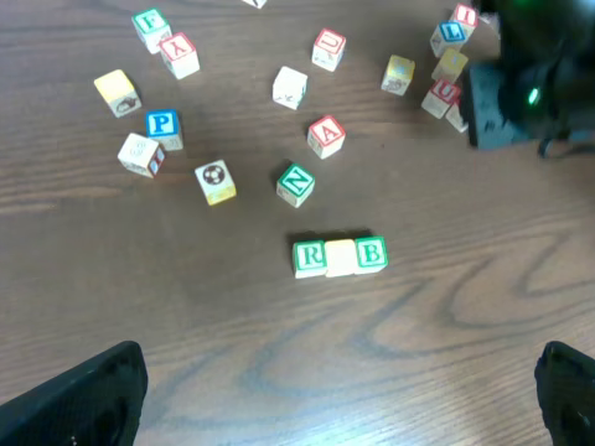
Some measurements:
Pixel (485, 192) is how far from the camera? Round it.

Approximately 46cm.

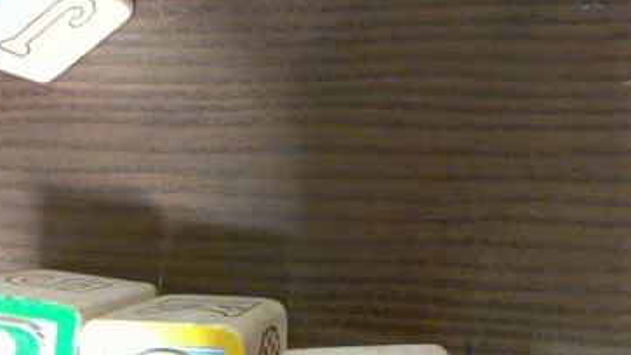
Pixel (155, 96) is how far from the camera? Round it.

Approximately 13cm.

